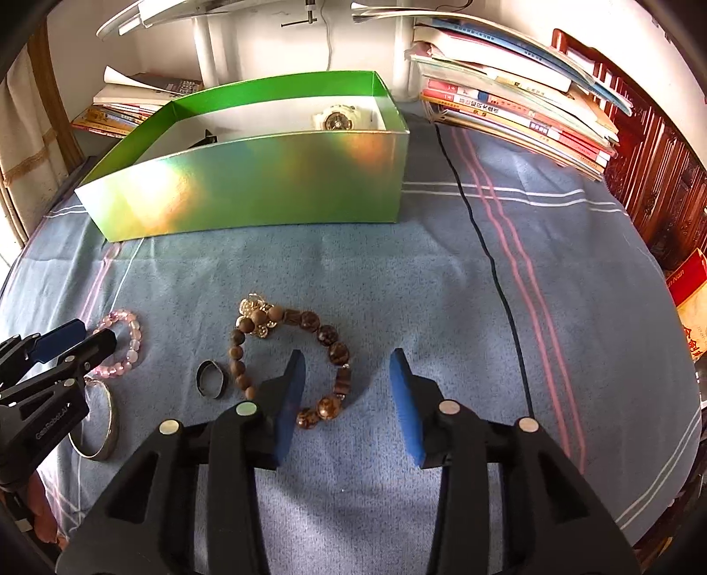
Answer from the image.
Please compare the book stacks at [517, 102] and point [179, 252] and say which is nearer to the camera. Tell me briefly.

Checking the book stacks at [517, 102] against point [179, 252], the one with less depth is point [179, 252].

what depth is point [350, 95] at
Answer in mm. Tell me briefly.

Point [350, 95] has a depth from the camera of 270 mm.

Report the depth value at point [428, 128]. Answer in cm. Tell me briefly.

Along the camera's viewing axis, point [428, 128] is 27.5 cm out.

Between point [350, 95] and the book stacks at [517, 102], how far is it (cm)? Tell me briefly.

Taking depth into account, the book stacks at [517, 102] and point [350, 95] are 20.1 cm apart.

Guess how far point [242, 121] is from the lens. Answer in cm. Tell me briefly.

In camera coordinates, point [242, 121] has a depth of 28.3 cm.

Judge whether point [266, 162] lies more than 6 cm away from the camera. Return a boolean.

True

